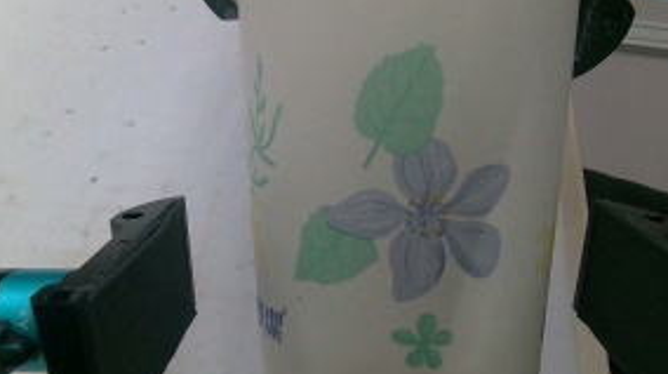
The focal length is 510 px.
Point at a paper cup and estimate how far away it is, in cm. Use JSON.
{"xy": [410, 31], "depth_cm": 6.6}
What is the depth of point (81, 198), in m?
0.218
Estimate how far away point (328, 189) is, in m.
0.073
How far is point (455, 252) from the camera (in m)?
0.073
